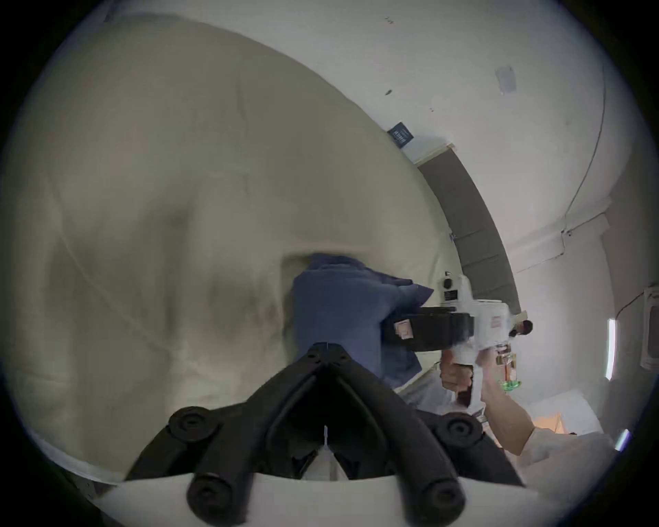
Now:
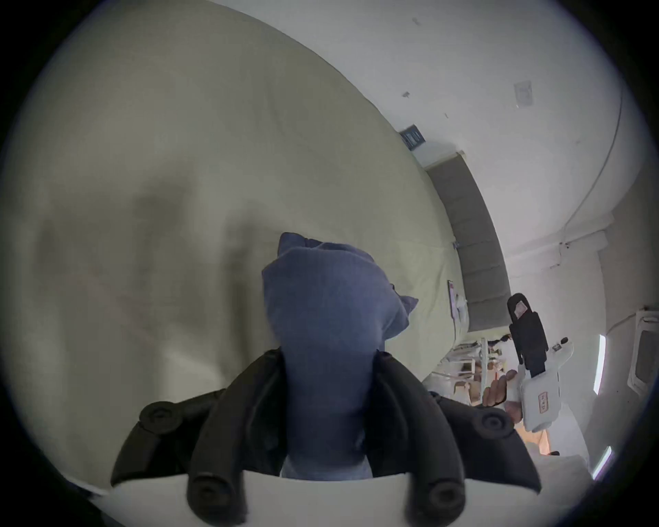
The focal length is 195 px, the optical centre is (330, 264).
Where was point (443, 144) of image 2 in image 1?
[432, 139]
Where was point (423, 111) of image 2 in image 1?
[408, 107]
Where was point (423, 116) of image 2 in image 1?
[409, 112]
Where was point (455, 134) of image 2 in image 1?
[443, 128]
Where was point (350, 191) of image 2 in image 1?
[318, 167]
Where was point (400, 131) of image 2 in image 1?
[387, 130]
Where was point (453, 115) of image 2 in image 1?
[439, 108]
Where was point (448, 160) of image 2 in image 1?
[439, 155]
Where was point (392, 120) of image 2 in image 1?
[379, 119]
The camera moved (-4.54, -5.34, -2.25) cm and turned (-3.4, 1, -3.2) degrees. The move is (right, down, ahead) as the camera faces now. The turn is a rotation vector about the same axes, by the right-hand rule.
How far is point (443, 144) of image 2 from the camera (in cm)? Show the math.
Same point in image 1: (432, 139)
Lens distortion: too large to triangulate
Depth by eye ≈ 103.6 cm
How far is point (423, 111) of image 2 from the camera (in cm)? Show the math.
Same point in image 1: (408, 107)
Lens distortion: too large to triangulate
Depth by eye ≈ 80.5 cm
